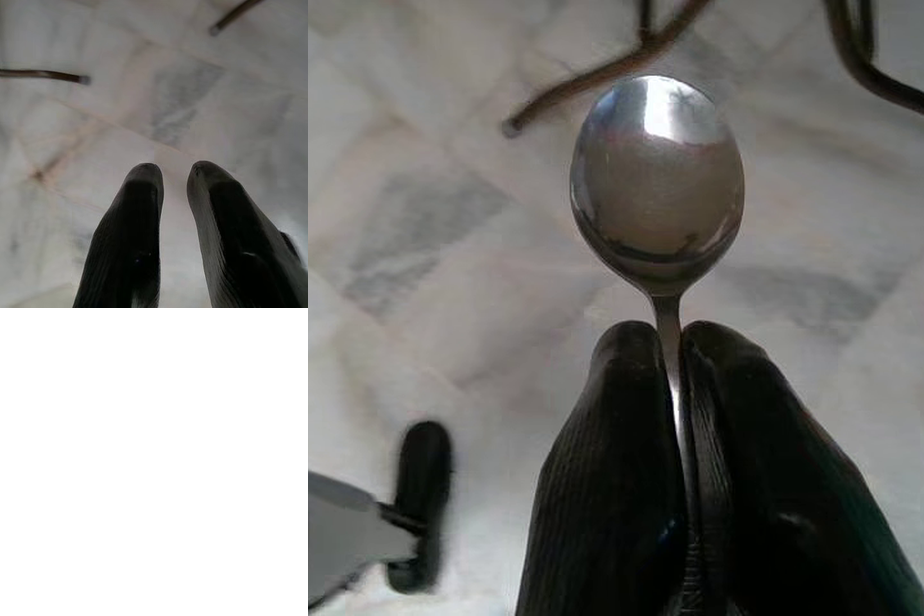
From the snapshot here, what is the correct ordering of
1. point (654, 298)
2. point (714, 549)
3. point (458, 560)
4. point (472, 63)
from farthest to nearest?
1. point (472, 63)
2. point (458, 560)
3. point (654, 298)
4. point (714, 549)

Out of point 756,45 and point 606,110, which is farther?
point 756,45

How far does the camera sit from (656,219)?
11.2cm

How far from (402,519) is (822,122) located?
0.790 meters

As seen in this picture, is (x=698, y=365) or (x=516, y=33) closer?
(x=698, y=365)

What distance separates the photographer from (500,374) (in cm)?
65.9

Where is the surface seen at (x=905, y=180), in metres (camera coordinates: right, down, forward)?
(0.419, -0.185, 0.766)

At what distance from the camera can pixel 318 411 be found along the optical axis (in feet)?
2.173

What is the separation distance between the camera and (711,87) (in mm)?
800

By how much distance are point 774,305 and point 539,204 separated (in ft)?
1.124

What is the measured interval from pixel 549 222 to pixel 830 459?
67.2 cm

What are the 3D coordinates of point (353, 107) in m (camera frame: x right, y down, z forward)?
(-0.420, -0.322, 0.803)

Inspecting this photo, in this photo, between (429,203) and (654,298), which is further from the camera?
(429,203)

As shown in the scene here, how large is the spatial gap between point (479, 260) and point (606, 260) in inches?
24.17

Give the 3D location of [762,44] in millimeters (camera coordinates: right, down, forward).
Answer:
(233, -419, 825)

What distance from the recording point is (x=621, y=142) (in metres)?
0.112

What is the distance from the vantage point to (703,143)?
0.369ft

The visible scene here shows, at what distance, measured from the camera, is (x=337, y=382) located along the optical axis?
2.197 ft

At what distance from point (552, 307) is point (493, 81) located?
0.394m

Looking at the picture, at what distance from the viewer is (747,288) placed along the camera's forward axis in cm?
67.2

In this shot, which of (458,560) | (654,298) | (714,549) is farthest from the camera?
(458,560)

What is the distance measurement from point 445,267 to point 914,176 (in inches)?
27.02

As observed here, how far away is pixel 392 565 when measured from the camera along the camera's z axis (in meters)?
0.546
